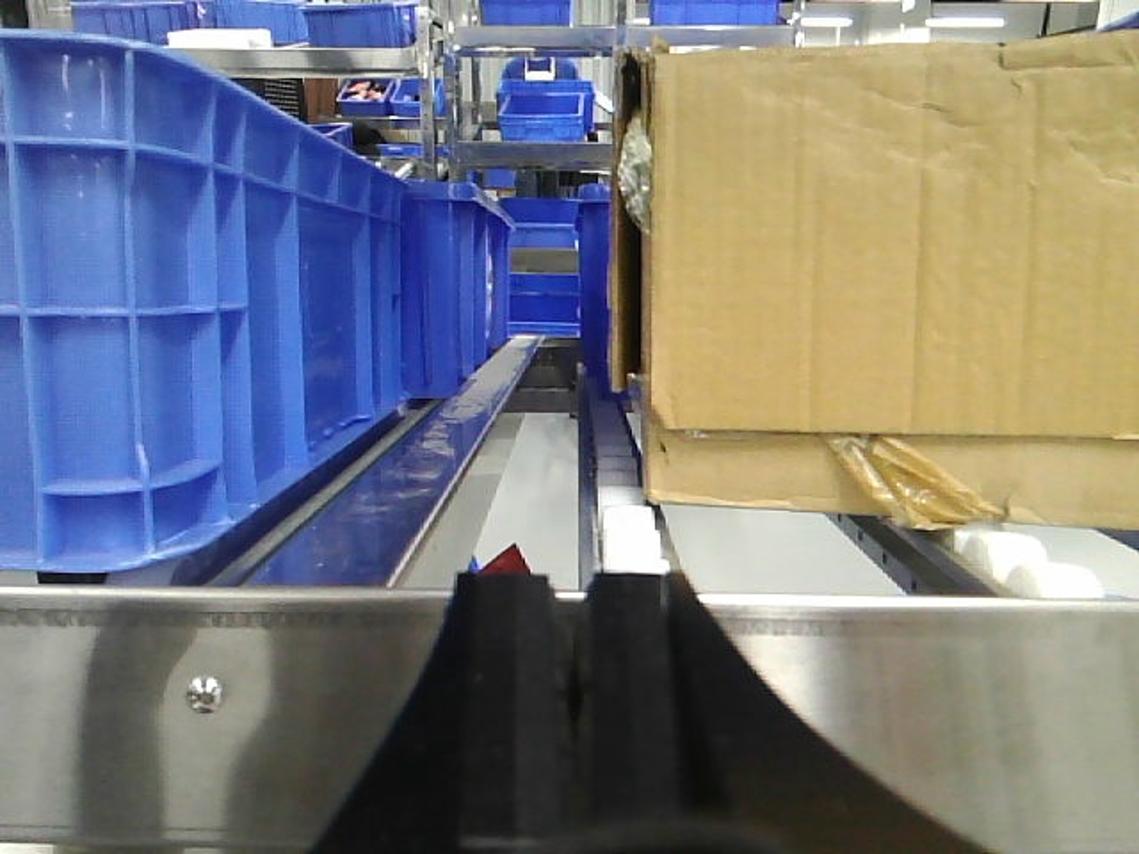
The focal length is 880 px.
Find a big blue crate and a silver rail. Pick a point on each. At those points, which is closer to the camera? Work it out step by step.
Big blue crate: pixel (180, 303), depth ≈ 29.3 cm
Silver rail: pixel (234, 714), depth ≈ 23.6 cm
Comparison: 23.6 < 29.3
Closer to the camera: silver rail
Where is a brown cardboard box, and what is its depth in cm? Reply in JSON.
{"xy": [890, 233], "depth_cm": 35.7}
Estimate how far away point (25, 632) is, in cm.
22.1
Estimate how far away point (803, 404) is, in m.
0.370
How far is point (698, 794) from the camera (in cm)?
7.7
